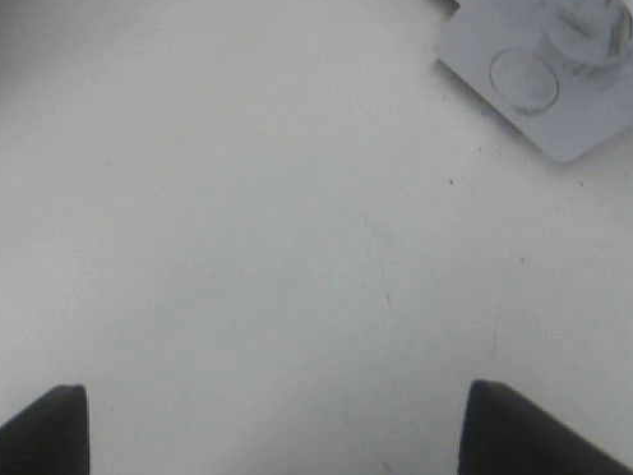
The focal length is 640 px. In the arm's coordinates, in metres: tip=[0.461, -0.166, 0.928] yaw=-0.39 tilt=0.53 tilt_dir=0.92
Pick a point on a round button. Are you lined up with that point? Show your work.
Round button: at (525, 81)
Going straight down, the gripper lands at: (206, 387)
Error right in the image: about 0.149 m
Error up in the image: about 0.149 m
Image right, in the arm's axes = (cos(yaw), sin(yaw)) = (cos(-0.39), sin(-0.39)) = (0.925, -0.380)
Image up, in the arm's axes = (-sin(yaw), cos(yaw)) = (0.380, 0.925)
Move = error right * image right + error up * image up = 0.149 * (0.925, -0.380) + 0.149 * (0.380, 0.925) = (0.194, 0.081) m
Goal = tip + move = (0.461, -0.166) + (0.194, 0.081) = (0.655, -0.085) m
Length of the move = sqrt(0.194^2 + 0.081^2) = 0.210 m
Lined up (within 0.02 m)? 0.210 >= 0.02, so no
